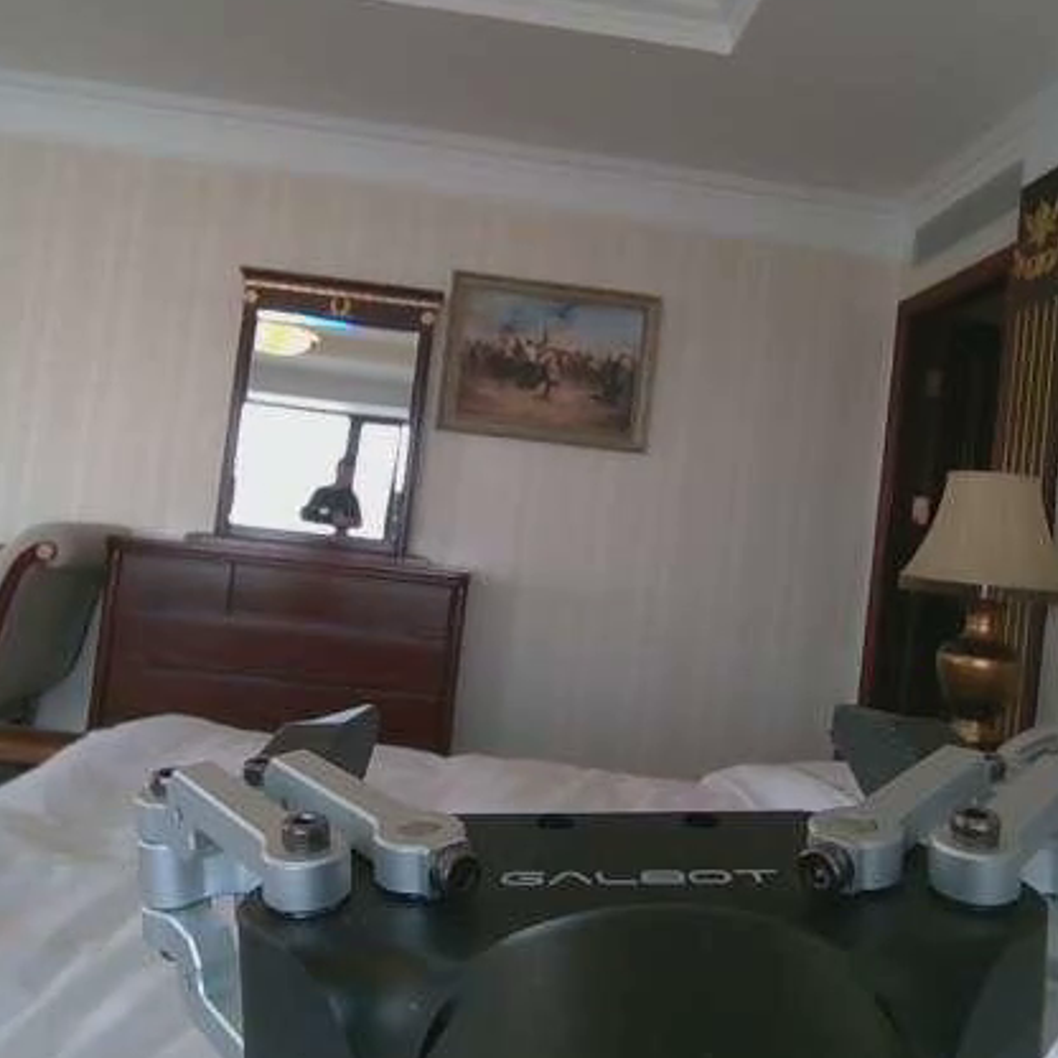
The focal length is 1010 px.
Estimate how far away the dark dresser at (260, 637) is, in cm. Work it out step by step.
Real size ≈ 113.2 cm
Edges: (99, 625), (459, 652)
Size in pixels = √((459 - 99)² + (652 - 625)²) = 361 px
Depth = focal length · real size / size in pixels = 1010 · 113.2 / 361 = 316.7 cm
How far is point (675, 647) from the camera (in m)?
3.771
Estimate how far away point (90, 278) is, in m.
3.599
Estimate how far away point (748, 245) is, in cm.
385.8
